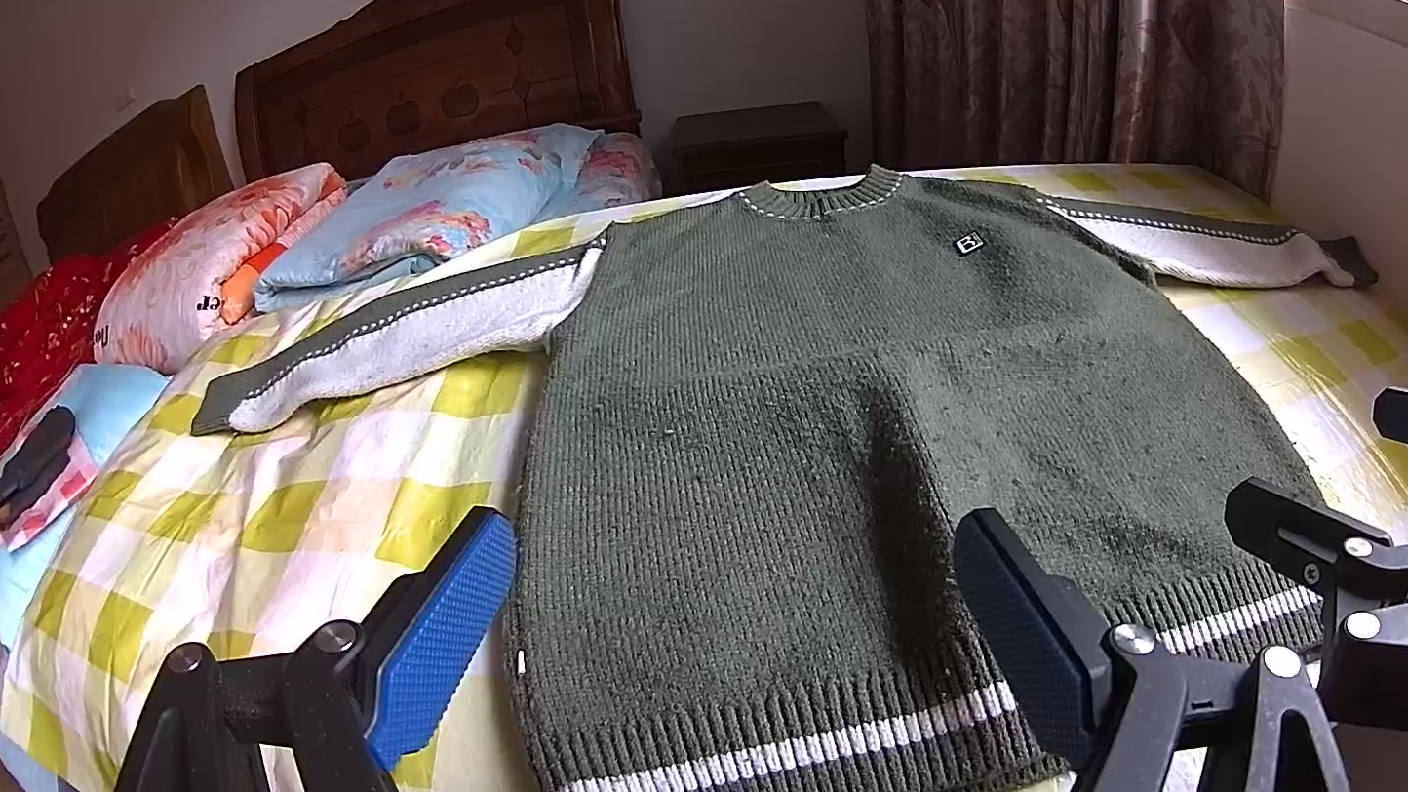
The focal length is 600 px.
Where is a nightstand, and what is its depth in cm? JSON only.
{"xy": [761, 143], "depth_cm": 156.2}
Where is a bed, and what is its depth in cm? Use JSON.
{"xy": [288, 520], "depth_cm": 26.3}
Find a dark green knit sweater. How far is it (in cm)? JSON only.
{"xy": [824, 432], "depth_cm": 27.6}
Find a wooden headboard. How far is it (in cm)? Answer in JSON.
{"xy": [434, 70], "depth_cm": 156.4}
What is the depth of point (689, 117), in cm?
178.5
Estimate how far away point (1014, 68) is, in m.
0.861
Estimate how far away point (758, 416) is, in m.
0.293
